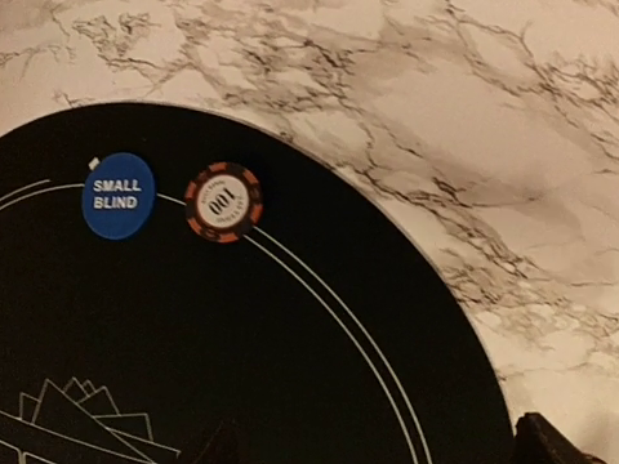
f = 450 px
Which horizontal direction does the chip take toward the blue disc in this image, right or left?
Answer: left
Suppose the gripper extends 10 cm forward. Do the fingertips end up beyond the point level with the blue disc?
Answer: no
